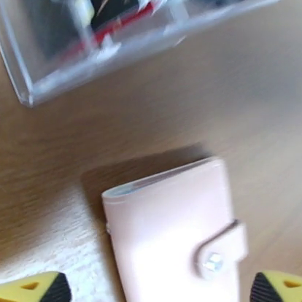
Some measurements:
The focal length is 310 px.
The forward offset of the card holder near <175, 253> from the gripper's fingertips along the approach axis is 4.4 centimetres.
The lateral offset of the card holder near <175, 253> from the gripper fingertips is 0.3 centimetres to the right.
